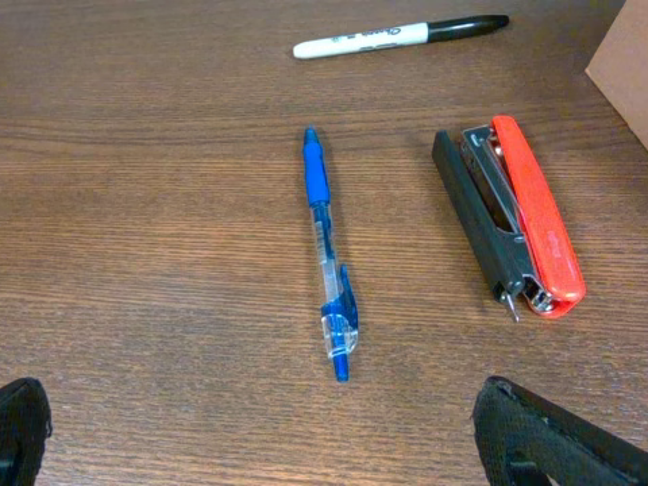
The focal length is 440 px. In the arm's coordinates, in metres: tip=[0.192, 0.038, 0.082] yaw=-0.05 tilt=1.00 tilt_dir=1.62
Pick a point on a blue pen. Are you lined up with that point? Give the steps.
Blue pen: at (339, 316)
Spot straight below the gripper: (298, 448)
Offset right in the image ≈ 0.019 m
Offset up in the image ≈ 0.052 m
Image right, in the arm's axes = (cos(yaw), sin(yaw)) = (cos(-0.05), sin(-0.05)) = (0.999, -0.050)
Image up, in the arm's axes = (-sin(yaw), cos(yaw)) = (0.050, 0.999)
Move = offset right * image right + offset up * image up = 0.019 * (0.999, -0.050) + 0.052 * (0.050, 0.999) = (0.022, 0.051) m
New position = tip + move = (0.192, 0.038) + (0.022, 0.051) = (0.214, 0.089) m
Length of the move = sqrt(0.022^2 + 0.051^2) = 0.056 m
Lined up (within 0.02 m)? 0.056 >= 0.02, so no
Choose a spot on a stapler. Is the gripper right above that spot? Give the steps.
Stapler: at (489, 169)
Spot straight below the gripper: (298, 448)
Offset right in the image ≈ 0.096 m
Offset up in the image ≈ 0.119 m
Image right, in the arm's axes = (cos(yaw), sin(yaw)) = (cos(-0.05), sin(-0.05)) = (0.999, -0.050)
Image up, in the arm's axes = (-sin(yaw), cos(yaw)) = (0.050, 0.999)
Move = offset right * image right + offset up * image up = 0.096 * (0.999, -0.050) + 0.119 * (0.050, 0.999) = (0.102, 0.114) m
New position = tip + move = (0.192, 0.038) + (0.102, 0.114) = (0.294, 0.152) m
Length of the move = sqrt(0.102^2 + 0.114^2) = 0.153 m
Lined up (within 0.02 m)? 0.153 >= 0.02, so no
